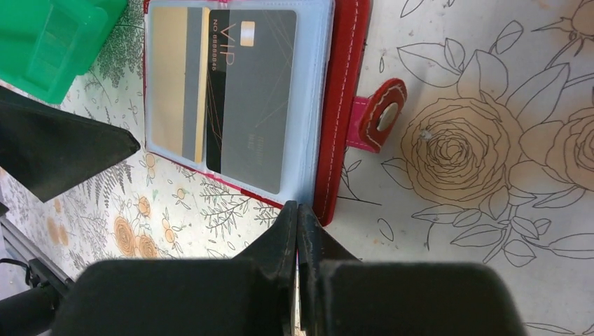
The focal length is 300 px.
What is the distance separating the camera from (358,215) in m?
0.139

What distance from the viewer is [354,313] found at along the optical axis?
0.031 meters

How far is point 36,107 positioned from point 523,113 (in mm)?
220

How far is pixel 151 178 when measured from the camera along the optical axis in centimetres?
23.8

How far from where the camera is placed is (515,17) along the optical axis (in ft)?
0.314

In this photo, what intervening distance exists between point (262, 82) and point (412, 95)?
0.223ft

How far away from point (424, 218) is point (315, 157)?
0.053 m

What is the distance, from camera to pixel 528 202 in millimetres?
101

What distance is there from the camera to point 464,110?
108 millimetres

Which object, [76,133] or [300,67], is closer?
[300,67]

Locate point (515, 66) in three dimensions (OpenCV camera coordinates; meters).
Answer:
(0.070, -0.034, 0.098)

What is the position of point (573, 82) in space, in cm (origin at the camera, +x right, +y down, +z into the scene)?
(8.2, -2.7, 9.0)

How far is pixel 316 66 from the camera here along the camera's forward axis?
0.127 meters

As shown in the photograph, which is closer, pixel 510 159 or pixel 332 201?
pixel 510 159

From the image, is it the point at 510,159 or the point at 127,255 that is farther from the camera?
the point at 127,255

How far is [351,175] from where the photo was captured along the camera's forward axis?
138 millimetres

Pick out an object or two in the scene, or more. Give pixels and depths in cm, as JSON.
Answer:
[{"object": "pale blue-grey sleeves", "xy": [312, 84], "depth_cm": 13.0}]

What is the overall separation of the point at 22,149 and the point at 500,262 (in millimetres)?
235
